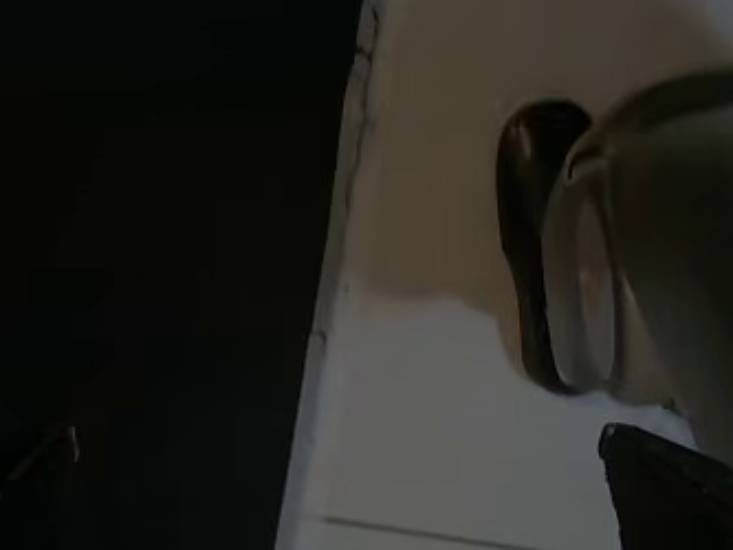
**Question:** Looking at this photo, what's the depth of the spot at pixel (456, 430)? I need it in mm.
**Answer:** Estimated at 604mm.

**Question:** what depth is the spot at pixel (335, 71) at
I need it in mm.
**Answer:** The camera is 562mm from the spot at pixel (335, 71).

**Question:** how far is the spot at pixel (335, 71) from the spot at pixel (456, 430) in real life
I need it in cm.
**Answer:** Straight line: 24.5cm.

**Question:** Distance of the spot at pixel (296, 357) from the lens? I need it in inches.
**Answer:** I'd estimate 22.7in.

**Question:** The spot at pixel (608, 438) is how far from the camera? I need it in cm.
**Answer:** It's roughly 10.9cm from the lens.

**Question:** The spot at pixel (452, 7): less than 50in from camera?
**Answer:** yes

